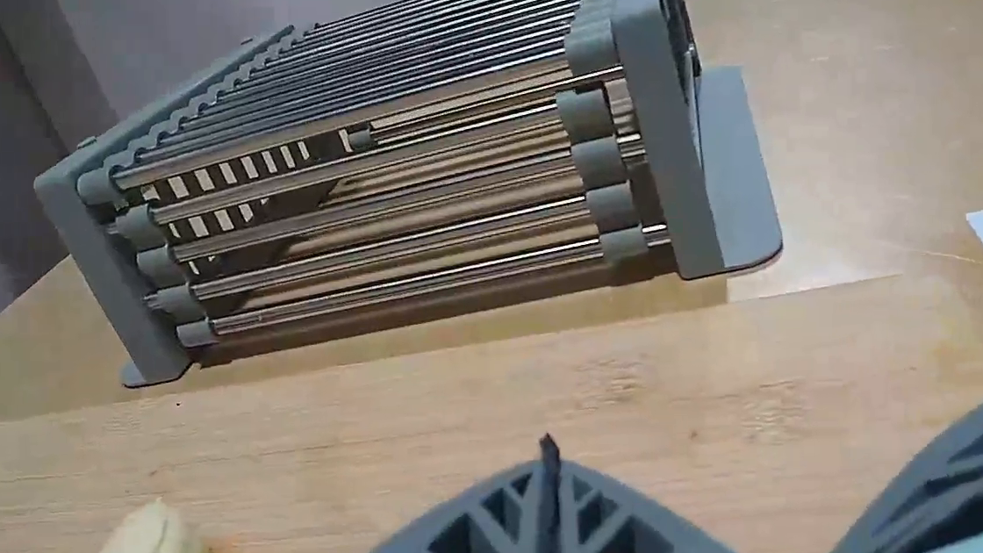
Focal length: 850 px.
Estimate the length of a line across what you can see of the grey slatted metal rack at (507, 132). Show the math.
Real size ≈ 31.6 cm
Edges: (87, 281), (741, 76)
Size in the image = √((741 - 87)² + (281 - 76)²) = 685 px
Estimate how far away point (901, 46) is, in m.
0.412
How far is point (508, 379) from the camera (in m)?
0.226
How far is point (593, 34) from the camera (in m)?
0.251
